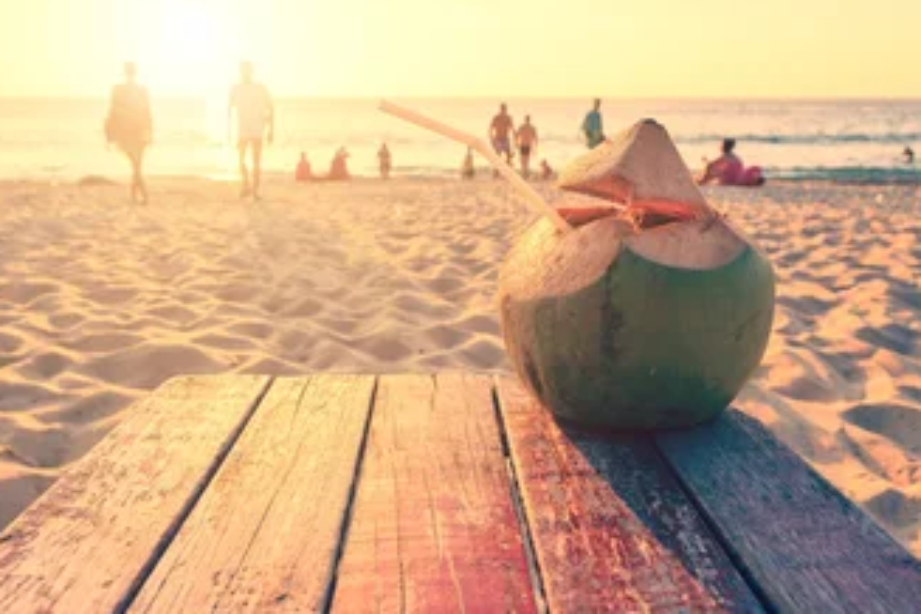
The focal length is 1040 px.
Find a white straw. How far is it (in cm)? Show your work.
Pixel: (483, 150)
Edges: (384, 99), (570, 226)
Apparent size = sqrt((570 - 384)^2 + (226 - 99)^2) = 225 px
True size: about 13.3 cm
Distance from the camera = focal length * true size / apparent size = 1040 * 13.3 / 225 = 61.5 cm
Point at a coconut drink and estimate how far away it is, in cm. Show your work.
Pixel: (635, 291)
Edges: (584, 156), (685, 426)
Apparent size = sqrt((685 - 584)^2 + (426 - 156)^2) = 288 px
True size: about 16.4 cm
Distance from the camera = focal length * true size / apparent size = 1040 * 16.4 / 288 = 59.2 cm
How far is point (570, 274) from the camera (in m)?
0.585
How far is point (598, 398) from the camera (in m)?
0.601
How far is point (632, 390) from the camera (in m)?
0.594
